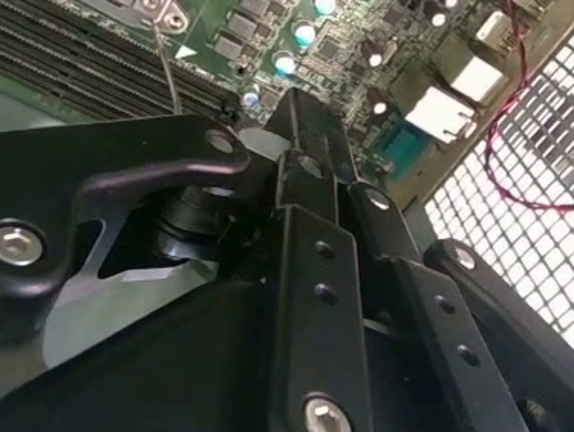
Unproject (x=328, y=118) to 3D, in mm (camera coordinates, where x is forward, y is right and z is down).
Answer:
(151, 10, -25)

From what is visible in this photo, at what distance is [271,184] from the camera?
116 millimetres

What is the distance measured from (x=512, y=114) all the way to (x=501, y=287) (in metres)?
0.13

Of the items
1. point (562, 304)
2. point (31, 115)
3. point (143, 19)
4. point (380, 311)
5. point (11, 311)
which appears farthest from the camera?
point (31, 115)

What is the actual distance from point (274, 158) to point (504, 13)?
0.481 ft

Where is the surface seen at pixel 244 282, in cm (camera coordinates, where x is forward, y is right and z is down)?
(9.0, -0.6, 1.0)

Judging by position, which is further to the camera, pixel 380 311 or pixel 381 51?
pixel 381 51

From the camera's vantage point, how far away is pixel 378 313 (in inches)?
4.00

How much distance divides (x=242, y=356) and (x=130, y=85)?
19.0 centimetres

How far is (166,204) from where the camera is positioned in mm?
106

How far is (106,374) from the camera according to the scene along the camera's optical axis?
0.219 feet

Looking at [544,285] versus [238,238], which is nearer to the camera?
[238,238]

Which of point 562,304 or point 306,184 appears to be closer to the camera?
point 306,184

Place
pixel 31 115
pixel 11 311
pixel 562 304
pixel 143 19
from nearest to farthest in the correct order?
1. pixel 11 311
2. pixel 562 304
3. pixel 143 19
4. pixel 31 115

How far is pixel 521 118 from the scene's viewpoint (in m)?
0.22

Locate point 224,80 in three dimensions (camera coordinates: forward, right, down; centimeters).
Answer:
(25.0, -2.6, -5.7)

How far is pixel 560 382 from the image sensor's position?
0.320 feet

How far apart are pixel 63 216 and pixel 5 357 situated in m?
0.02

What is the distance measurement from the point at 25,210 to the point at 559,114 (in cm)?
17.9

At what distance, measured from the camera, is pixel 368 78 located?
0.25 meters

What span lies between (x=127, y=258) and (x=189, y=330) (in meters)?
0.03

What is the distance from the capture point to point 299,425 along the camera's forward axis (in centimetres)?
6.3

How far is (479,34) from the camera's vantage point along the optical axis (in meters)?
0.23
